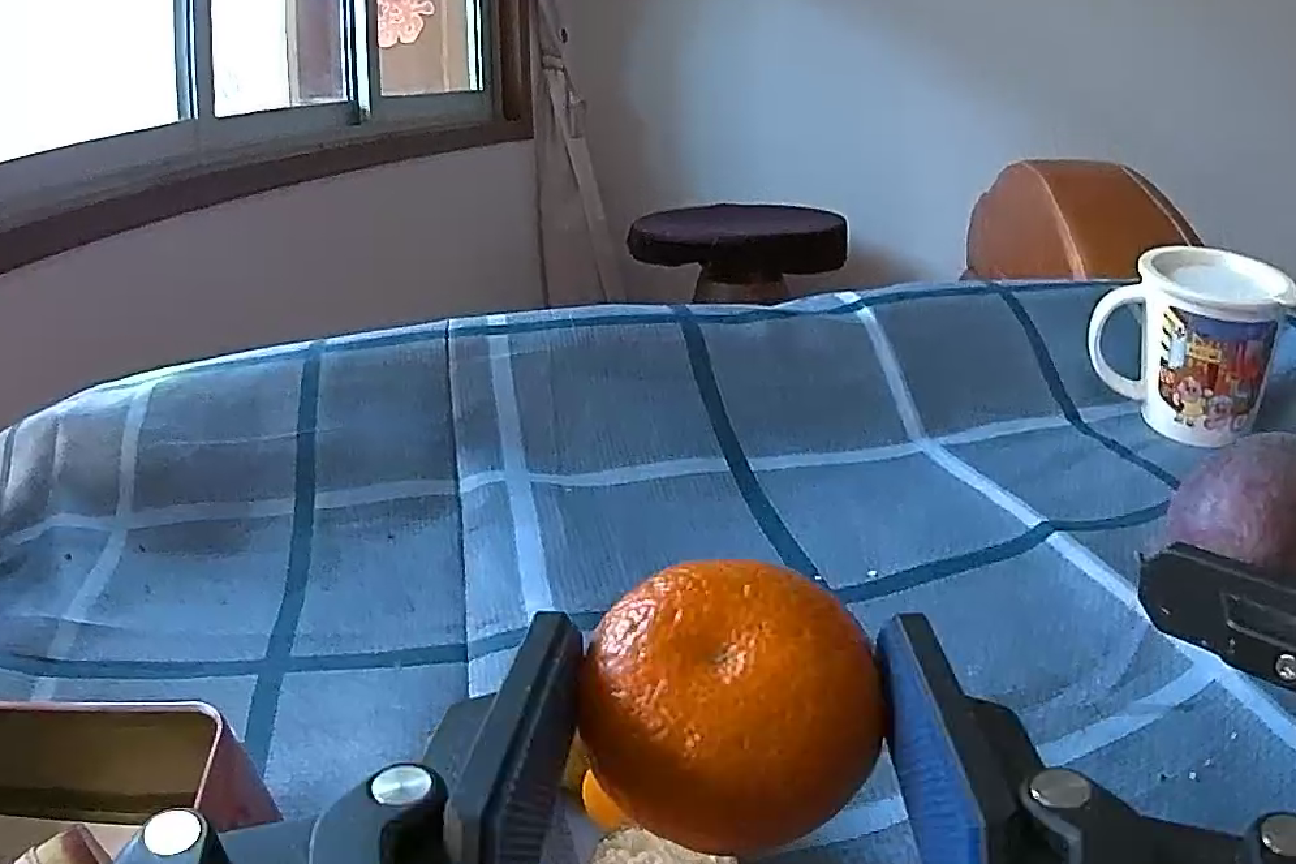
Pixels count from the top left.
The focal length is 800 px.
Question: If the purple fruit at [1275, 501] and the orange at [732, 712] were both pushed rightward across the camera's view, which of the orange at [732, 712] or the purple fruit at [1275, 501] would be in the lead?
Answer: the purple fruit

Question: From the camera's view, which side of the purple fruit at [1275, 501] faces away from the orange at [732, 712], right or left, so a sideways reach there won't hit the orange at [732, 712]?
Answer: right

